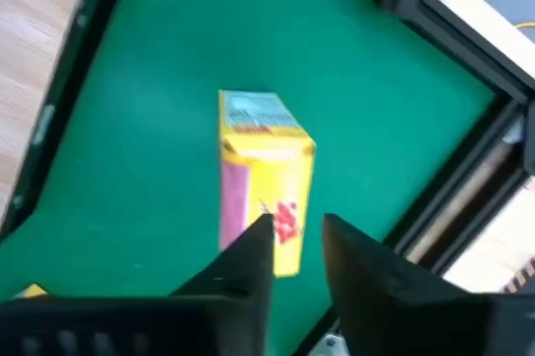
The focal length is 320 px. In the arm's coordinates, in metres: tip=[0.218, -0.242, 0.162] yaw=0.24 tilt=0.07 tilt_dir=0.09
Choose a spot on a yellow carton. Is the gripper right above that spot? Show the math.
Yellow carton: pixel (262, 173)
Going straight down, the gripper lands at: (293, 189)
Error right in the picture ~ -0.014 m
Error up in the picture ~ 0.009 m
Picture right, in the arm's axes = (cos(yaw), sin(yaw)) = (cos(0.24), sin(0.24)) = (0.971, 0.238)
Picture up, in the arm's axes = (-sin(yaw), cos(yaw)) = (-0.238, 0.971)
Move = error right * picture right + error up * picture up = -0.014 * (0.971, 0.238) + 0.009 * (-0.238, 0.971) = (-0.016, 0.005) m
Target = tip + move = (0.218, -0.242) + (-0.016, 0.005) = (0.202, -0.237) m
Distance to move = sqrt((-0.016)**2 + 0.005**2) = 0.017 m
Lined up (within 0.02 m)? 0.017 < 0.02, so yes
